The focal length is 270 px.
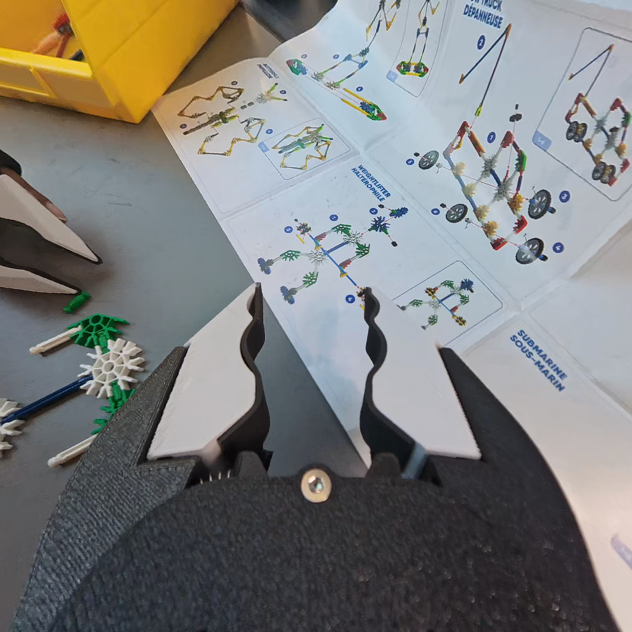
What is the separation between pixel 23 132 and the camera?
0.869 ft

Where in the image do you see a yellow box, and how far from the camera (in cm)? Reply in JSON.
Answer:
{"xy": [113, 58], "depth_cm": 22.0}

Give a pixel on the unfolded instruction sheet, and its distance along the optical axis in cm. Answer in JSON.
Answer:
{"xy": [427, 177], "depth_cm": 22.5}

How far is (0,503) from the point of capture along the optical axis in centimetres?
14.7

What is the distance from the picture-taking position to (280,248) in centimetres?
20.8

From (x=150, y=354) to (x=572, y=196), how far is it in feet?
0.909

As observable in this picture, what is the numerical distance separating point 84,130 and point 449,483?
0.399m

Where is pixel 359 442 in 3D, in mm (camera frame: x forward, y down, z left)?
(155, 74, -25)

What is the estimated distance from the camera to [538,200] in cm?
17.3

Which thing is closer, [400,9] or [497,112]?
[497,112]

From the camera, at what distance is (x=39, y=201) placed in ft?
0.629

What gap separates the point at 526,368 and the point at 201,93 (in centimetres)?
38.6

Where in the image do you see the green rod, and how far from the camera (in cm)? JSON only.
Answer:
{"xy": [77, 302], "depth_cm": 19.0}

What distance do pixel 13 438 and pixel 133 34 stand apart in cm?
32.6

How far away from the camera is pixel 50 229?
17.3 centimetres

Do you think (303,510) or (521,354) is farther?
(521,354)

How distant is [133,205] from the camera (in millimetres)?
227

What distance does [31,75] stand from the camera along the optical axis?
0.229m

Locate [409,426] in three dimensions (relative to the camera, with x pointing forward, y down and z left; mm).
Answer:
(67, 28, -24)

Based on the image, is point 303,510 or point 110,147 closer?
point 303,510
